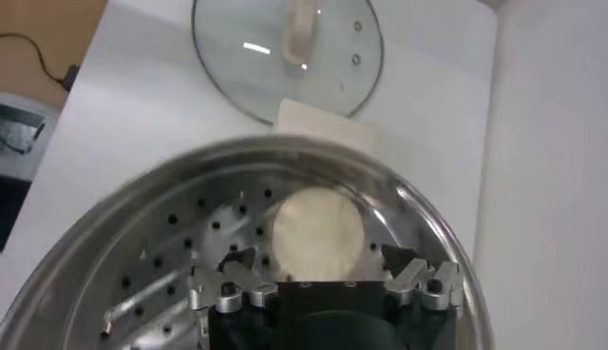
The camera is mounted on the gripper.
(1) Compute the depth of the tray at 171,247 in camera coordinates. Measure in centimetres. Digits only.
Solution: 23.6
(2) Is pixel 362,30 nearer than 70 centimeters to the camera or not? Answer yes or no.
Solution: Yes
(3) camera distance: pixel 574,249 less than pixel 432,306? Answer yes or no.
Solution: No
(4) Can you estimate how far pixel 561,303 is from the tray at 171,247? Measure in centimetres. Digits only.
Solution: 41.0
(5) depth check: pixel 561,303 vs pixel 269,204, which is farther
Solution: pixel 561,303
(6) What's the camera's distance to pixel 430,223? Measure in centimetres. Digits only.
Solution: 22.2
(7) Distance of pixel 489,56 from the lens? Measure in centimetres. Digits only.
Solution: 51.7
